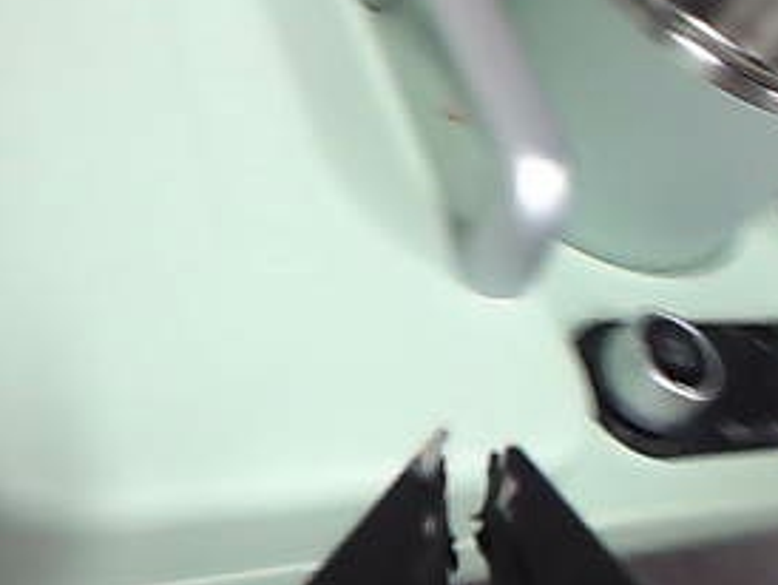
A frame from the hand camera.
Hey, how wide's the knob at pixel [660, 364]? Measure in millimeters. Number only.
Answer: 36
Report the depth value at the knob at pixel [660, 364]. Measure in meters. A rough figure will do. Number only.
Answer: 0.38
